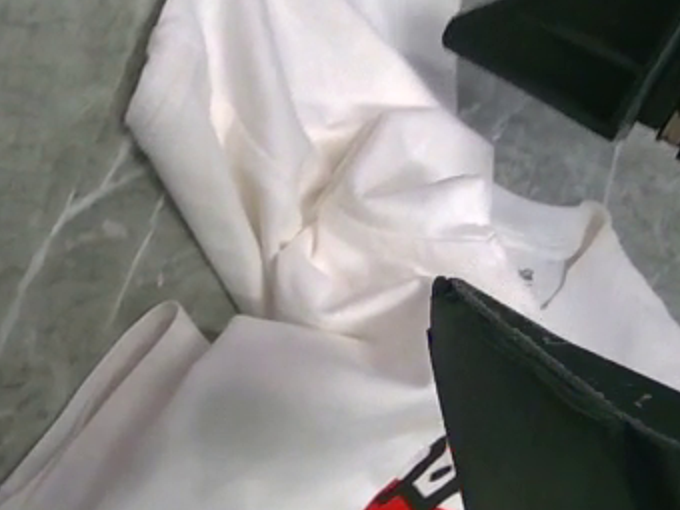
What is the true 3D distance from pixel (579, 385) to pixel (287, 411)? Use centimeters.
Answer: 12.5
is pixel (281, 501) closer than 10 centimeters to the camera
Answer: no
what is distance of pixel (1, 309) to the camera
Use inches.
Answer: 8.2
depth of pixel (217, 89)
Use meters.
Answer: 0.248
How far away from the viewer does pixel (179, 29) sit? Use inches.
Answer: 9.1
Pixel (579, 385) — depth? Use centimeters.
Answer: 9.7
